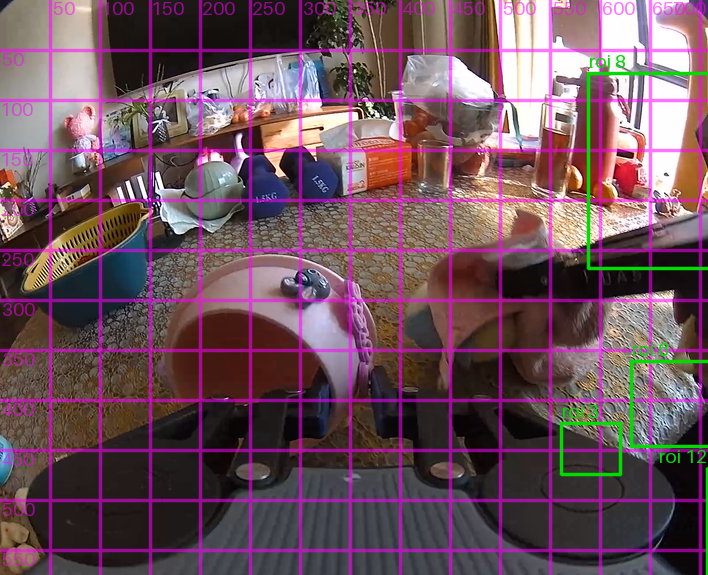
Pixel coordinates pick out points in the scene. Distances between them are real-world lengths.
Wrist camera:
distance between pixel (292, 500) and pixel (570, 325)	177 millimetres
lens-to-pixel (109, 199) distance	1268 millimetres
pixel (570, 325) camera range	161 millimetres
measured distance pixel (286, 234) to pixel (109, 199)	1486 millimetres
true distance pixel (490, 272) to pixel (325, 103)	1776 millimetres
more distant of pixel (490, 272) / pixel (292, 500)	pixel (490, 272)
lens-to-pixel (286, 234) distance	390 millimetres
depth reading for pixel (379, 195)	474 millimetres
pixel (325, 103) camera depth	1596 millimetres
